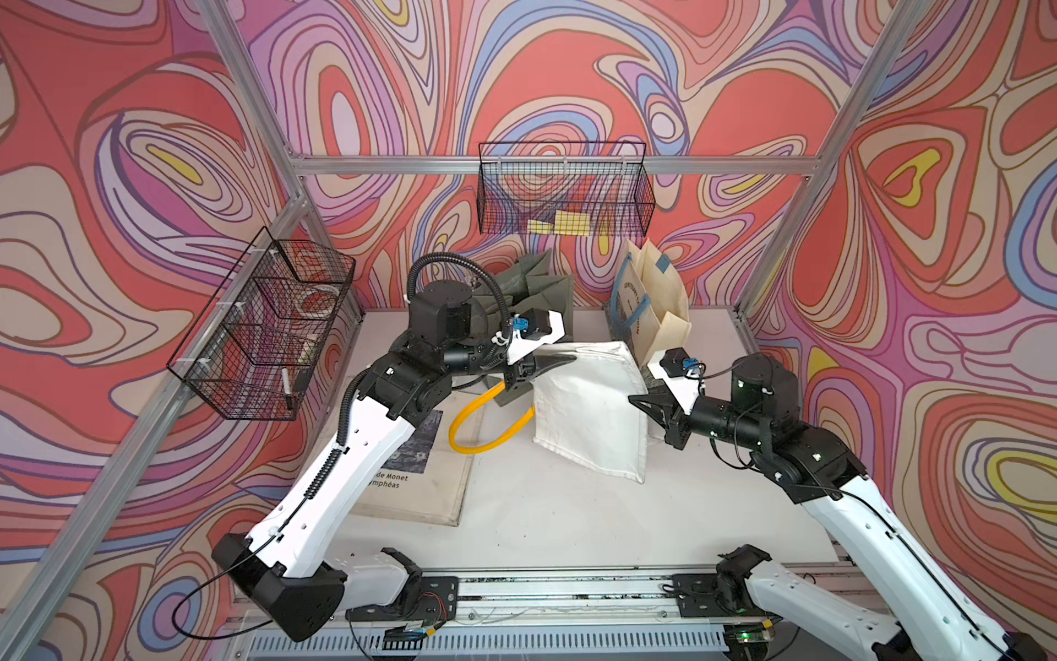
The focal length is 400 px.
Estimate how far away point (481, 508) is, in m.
0.857
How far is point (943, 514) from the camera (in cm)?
65.8
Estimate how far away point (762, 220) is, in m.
1.045
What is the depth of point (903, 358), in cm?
72.2
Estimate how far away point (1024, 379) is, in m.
0.547
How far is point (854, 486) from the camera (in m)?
0.444
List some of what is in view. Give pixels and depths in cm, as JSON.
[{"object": "yellow sticky notes", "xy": [563, 220], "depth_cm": 92.7}]
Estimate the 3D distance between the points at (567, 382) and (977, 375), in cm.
61.9
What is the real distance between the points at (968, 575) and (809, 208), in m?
0.773
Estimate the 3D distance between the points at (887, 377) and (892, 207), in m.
0.316
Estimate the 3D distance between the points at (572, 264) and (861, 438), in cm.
77.7
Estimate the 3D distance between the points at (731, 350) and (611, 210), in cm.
55.5
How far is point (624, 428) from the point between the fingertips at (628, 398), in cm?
6.2
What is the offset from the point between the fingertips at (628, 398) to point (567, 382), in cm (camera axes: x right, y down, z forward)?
-9.5, -2.1, 5.6
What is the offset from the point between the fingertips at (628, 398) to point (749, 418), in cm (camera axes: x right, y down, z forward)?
11.4, 0.6, -15.1
